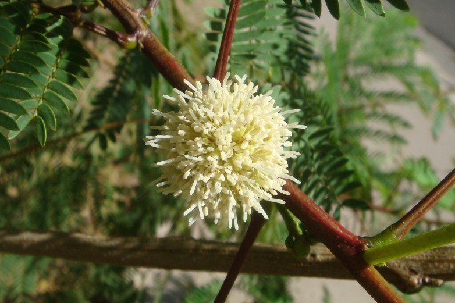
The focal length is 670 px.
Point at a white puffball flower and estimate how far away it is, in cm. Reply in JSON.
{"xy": [223, 148], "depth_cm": 9.2}
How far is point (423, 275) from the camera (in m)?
0.112
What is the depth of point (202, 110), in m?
0.092
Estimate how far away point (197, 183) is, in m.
0.092
